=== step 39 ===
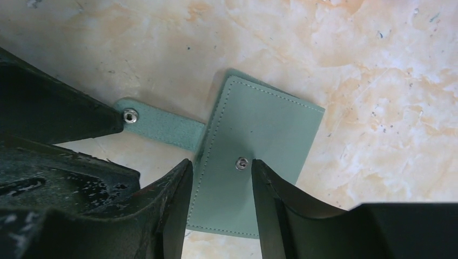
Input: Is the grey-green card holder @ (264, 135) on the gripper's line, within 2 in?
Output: Yes
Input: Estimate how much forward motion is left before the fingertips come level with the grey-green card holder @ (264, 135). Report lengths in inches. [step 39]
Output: Looks like 1.0 in.
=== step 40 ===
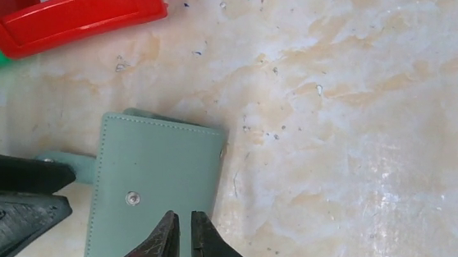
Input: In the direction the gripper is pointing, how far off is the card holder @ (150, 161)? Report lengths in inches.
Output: 2.6 in.
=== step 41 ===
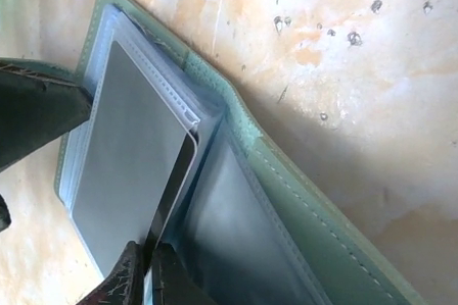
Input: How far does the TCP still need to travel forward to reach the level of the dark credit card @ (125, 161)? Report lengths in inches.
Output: About 1.0 in, forward only.
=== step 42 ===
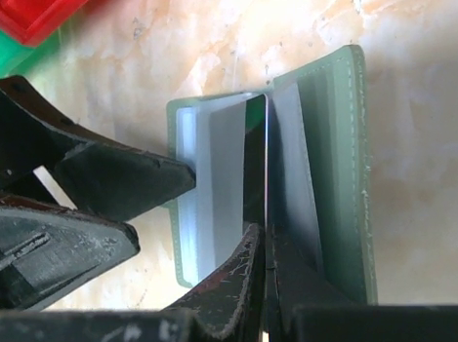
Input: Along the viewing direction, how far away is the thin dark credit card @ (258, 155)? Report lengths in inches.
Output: I'd say 5.7 in.
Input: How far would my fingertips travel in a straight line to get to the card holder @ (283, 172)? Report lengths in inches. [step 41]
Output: The fingertips are 2.3 in from the card holder @ (283, 172).
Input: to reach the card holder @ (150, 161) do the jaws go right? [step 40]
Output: No
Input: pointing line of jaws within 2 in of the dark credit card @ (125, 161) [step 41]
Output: Yes
